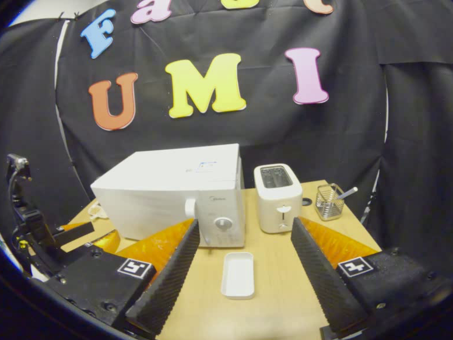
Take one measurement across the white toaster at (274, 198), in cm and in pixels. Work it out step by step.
Physical size ≈ 12.2 cm
Edge pixels: (257, 200), (302, 195)
Apparent size = √((302 − 257)² + (200 − 195)²) = 45 px
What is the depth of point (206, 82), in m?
0.804
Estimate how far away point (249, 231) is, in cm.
53.0
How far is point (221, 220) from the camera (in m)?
0.403
